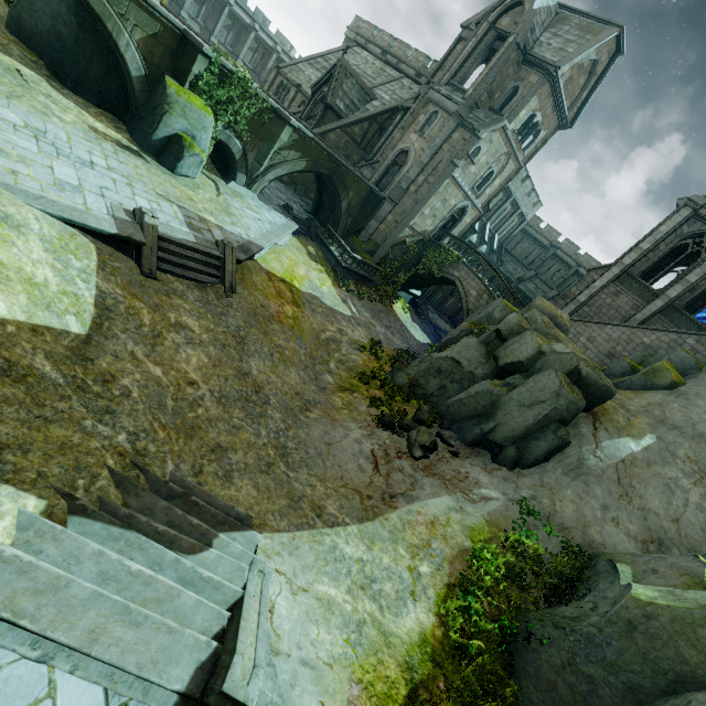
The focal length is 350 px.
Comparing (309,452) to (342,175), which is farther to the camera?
(342,175)

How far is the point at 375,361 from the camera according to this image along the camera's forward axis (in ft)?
53.5

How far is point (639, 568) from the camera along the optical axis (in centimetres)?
922

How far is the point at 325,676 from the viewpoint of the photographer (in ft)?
20.8

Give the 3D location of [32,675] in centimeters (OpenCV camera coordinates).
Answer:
(-349, 352, 385)

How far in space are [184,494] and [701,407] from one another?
2113 centimetres

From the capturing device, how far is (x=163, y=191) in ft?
47.4

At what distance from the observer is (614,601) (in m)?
8.20

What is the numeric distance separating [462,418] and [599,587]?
653 centimetres

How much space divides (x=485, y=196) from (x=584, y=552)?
28212 mm

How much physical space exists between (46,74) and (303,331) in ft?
50.0

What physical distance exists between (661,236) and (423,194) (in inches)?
625

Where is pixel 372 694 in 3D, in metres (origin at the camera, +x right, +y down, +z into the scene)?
(0.36, 6.35, 6.56)

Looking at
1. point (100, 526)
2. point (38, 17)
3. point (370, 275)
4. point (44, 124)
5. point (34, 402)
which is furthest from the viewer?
point (370, 275)

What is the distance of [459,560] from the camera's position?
9.62m

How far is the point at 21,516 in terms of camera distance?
475cm

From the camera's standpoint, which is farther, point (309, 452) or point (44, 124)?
point (44, 124)

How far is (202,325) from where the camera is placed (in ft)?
37.4

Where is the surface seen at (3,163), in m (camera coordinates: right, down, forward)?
(-9.23, -5.00, 9.33)

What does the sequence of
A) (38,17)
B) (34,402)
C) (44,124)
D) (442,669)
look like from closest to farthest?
(34,402) < (442,669) < (44,124) < (38,17)

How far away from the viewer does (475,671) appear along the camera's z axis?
757 cm

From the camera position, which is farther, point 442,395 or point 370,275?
point 370,275

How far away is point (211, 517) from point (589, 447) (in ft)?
42.4
